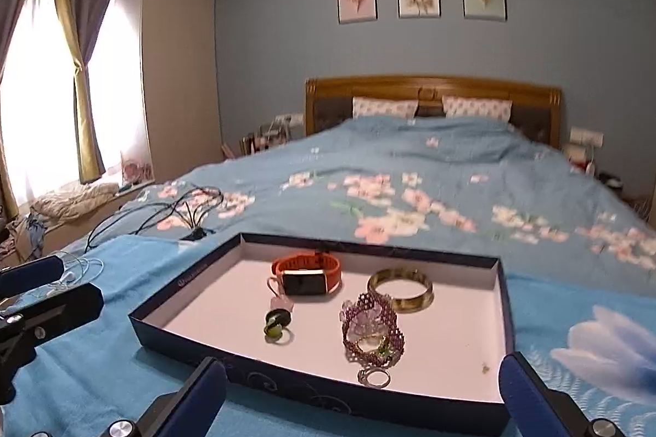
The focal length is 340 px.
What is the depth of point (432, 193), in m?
0.87
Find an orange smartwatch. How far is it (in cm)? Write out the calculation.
Position in the image: (302, 273)
Endpoints: (274, 276), (341, 272)
Span in the image = √((341 − 274)² + (276 − 272)²) = 67 px
Real span ≈ 6.4 cm
Distance = focal length × real span / span in the image = 340 × 6.4 / 67 = 32.5 cm
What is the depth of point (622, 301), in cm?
28.1
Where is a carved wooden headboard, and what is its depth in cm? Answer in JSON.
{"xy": [326, 105], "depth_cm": 222.8}
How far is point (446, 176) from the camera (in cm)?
103.0
